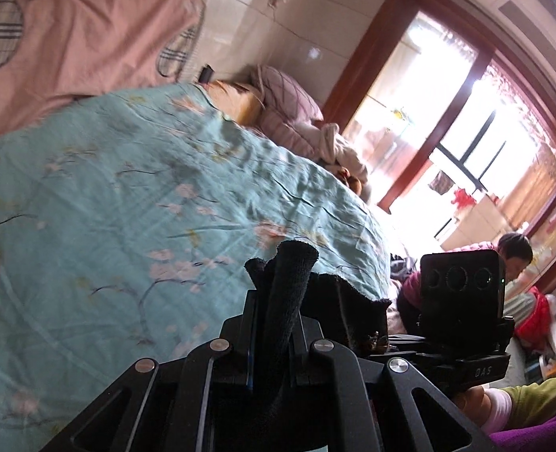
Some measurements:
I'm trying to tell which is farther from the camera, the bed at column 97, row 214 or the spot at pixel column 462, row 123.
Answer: the spot at pixel column 462, row 123
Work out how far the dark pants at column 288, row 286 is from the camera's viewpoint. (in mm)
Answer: approximately 95 millimetres
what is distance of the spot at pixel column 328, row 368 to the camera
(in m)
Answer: approximately 0.069 metres
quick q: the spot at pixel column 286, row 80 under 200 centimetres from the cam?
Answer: yep
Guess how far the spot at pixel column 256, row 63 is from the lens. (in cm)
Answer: approximately 128.4 centimetres
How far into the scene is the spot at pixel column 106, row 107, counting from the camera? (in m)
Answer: approximately 0.383 metres
